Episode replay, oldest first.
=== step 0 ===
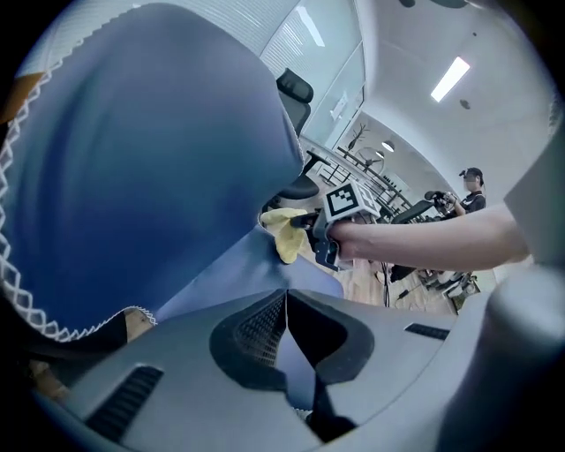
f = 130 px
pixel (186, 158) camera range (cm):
10.5
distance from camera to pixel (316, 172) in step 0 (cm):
348.1
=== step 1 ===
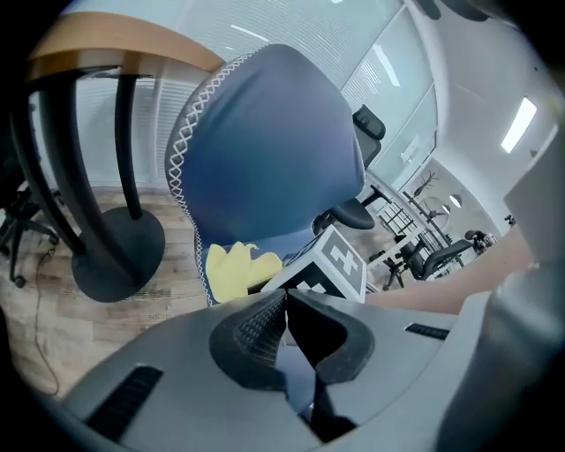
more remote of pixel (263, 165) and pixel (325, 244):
pixel (263, 165)
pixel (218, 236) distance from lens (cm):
25.0
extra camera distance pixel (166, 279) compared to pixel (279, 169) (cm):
25.3
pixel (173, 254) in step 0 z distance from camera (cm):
14.6
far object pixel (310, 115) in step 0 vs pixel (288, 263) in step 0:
pixel (310, 115) in step 0
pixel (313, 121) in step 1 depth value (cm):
19.3
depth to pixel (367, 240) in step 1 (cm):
175.0
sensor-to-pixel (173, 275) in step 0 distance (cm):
16.2
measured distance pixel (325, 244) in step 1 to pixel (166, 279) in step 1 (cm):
71.4
